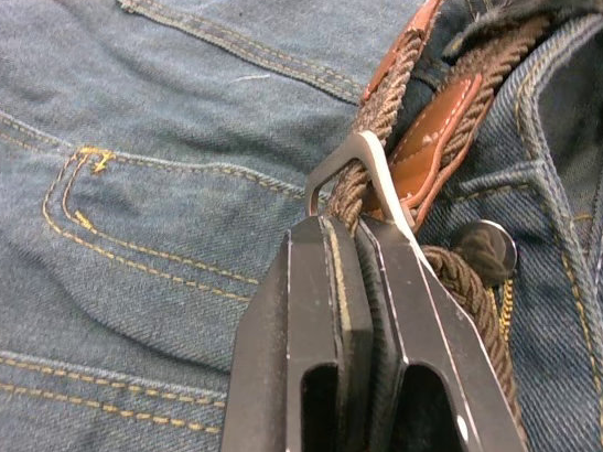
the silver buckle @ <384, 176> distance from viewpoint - 87 millimeters
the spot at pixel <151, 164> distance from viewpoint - 158 millimeters
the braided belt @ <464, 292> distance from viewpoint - 85 millimeters
